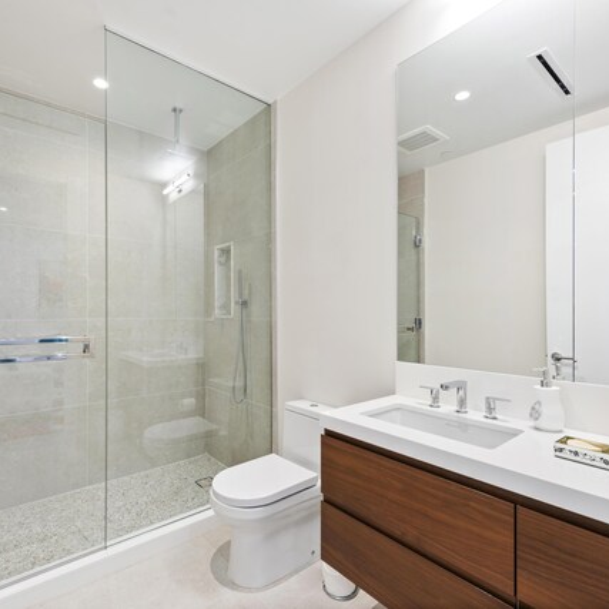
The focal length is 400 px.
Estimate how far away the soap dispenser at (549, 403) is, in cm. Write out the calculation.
Edges: (547, 366), (547, 431)
True size ≈ 21.1 cm
Apparent size = 431 - 366 = 65 px
Distance from the camera = focal length * true size / apparent size = 400 * 21.1 / 65 = 129.8 cm
